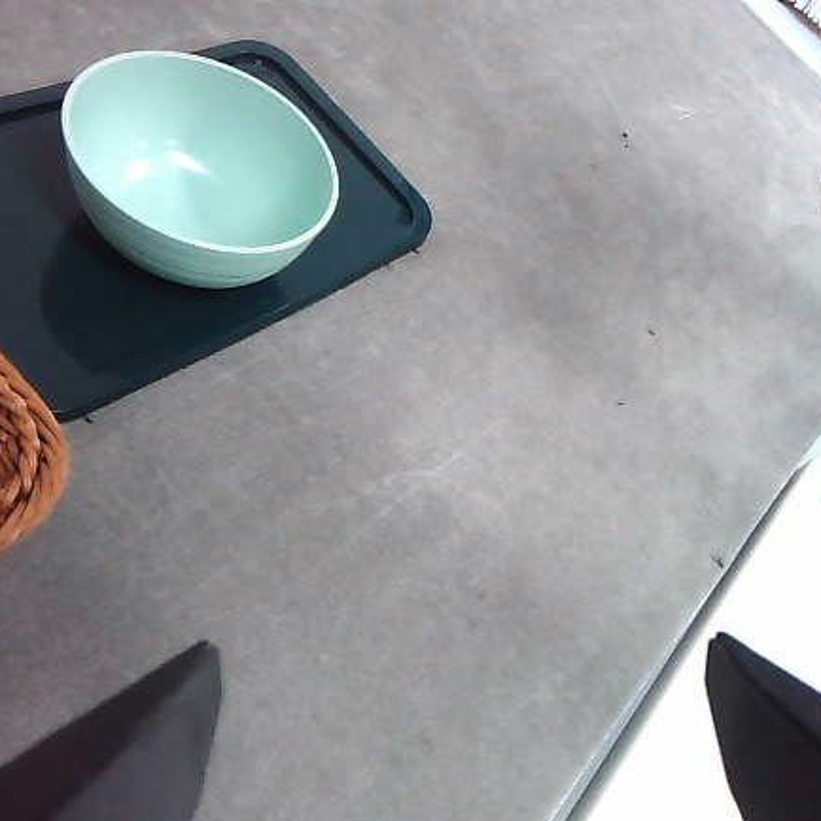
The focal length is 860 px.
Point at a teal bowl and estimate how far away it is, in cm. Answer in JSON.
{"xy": [201, 171], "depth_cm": 45.0}
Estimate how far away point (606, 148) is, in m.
0.649
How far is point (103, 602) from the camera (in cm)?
32.8
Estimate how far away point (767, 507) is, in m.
0.526
